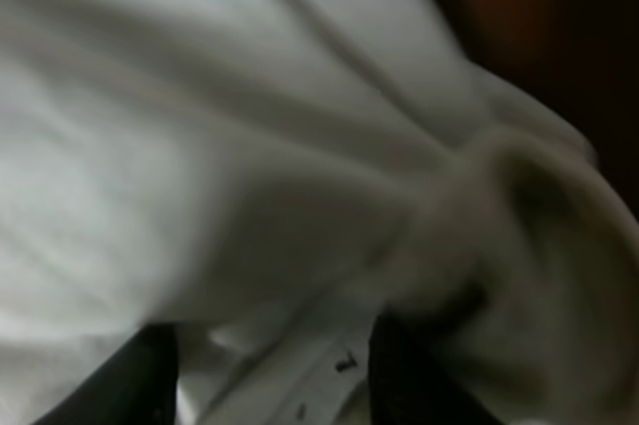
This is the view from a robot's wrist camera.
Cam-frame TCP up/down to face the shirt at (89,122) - Up
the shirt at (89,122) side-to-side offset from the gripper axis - Left by 4 cm
